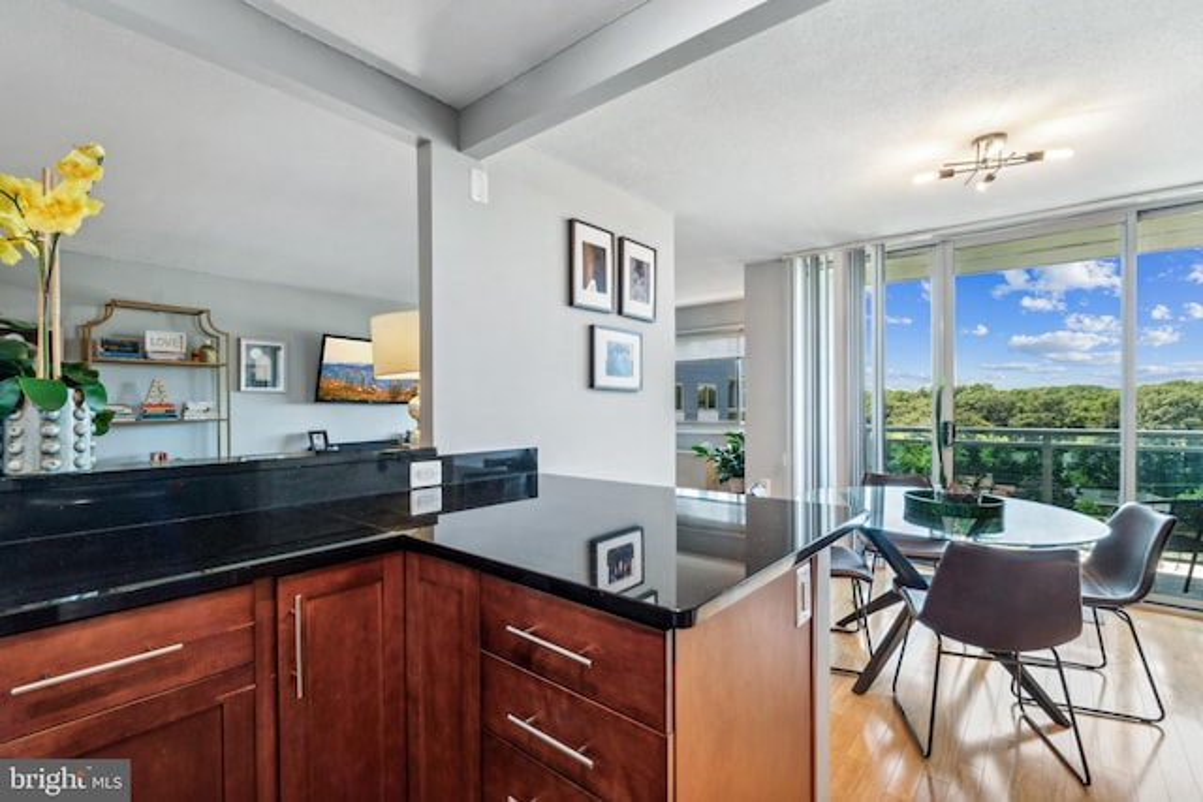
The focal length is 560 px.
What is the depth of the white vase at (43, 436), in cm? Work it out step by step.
Endpoints: (3, 430), (94, 430)
Real size ≈ 20.4 cm
Size in the image = 94 − 3 = 91 px
Depth = focal length × real size ÷ size in the image = 560 × 20.4 ÷ 91 = 125.5 cm
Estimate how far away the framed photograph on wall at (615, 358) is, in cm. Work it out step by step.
Endpoints: (615, 328), (615, 391)
Real size ≈ 31.5 cm
Size in the image = 391 − 328 = 63 px
Depth = focal length × real size ÷ size in the image = 560 × 31.5 ÷ 63 = 280.0 cm
